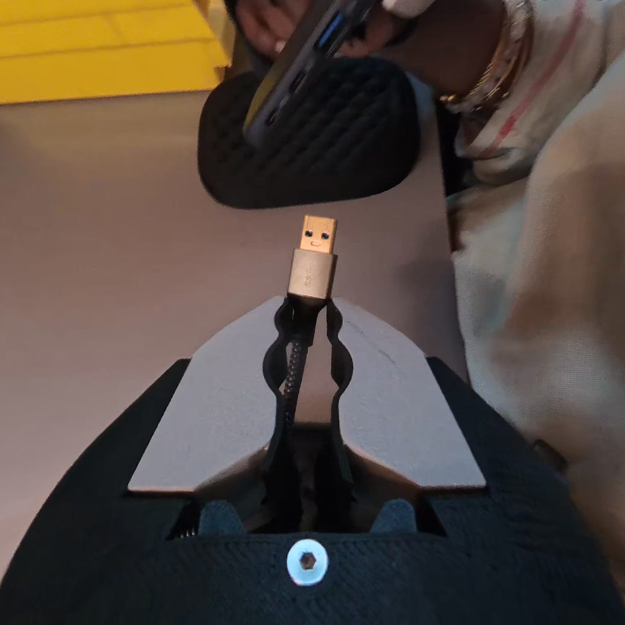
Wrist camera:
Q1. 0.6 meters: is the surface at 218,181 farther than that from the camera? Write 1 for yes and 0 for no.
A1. 0

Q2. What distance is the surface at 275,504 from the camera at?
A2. about 21.6 centimeters

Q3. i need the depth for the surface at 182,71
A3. about 31.2 centimeters

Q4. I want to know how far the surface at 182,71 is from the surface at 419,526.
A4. about 37.9 centimeters

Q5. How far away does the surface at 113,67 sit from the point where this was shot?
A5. about 31.3 centimeters

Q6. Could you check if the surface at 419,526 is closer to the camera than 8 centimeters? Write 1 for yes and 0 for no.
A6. 1

